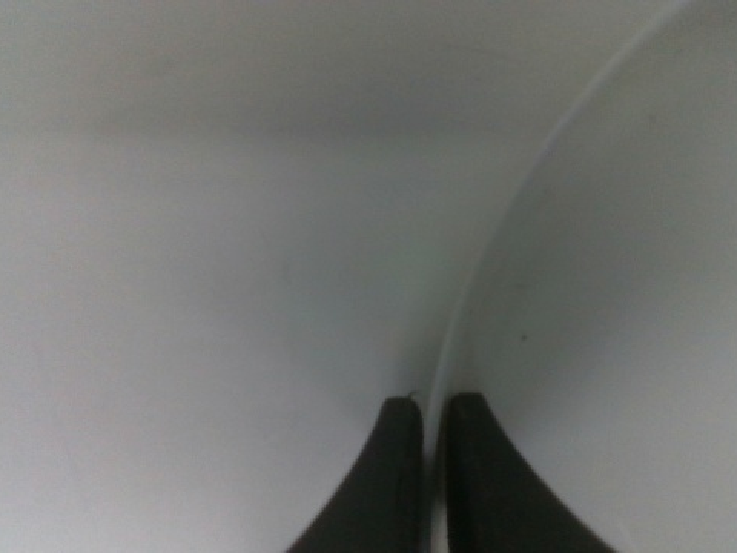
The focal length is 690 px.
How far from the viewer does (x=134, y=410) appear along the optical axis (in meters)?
0.126

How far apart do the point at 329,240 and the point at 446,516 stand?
2.03 inches

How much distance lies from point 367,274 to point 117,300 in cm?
4.2

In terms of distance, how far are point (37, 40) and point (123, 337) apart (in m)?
0.048

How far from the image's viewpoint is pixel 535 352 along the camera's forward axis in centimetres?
12.8

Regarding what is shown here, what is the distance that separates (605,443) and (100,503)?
0.095 meters

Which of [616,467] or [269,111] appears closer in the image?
[269,111]

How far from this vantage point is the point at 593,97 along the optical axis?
0.117 metres

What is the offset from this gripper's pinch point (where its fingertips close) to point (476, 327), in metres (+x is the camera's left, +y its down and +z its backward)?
(-0.008, -0.020, -0.008)

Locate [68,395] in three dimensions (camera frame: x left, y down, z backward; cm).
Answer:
(5.1, 2.1, -12.4)

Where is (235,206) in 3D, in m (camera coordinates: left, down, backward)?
(0.022, -0.012, -0.117)

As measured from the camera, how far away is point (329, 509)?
83 mm

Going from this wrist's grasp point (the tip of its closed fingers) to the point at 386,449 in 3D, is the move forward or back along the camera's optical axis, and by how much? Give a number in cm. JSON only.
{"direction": "back", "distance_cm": 2.2}

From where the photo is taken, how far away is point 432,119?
0.115m

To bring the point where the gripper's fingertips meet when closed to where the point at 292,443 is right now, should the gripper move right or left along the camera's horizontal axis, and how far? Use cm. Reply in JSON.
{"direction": "left", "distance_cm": 2.6}

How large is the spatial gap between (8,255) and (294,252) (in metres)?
0.045

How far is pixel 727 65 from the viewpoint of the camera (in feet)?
0.386

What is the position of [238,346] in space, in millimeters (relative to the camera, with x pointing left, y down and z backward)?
(23, 12, -124)

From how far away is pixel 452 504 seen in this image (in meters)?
0.104

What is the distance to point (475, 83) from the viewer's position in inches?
4.49

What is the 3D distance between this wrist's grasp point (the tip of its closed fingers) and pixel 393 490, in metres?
0.034

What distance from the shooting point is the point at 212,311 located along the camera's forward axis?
122mm
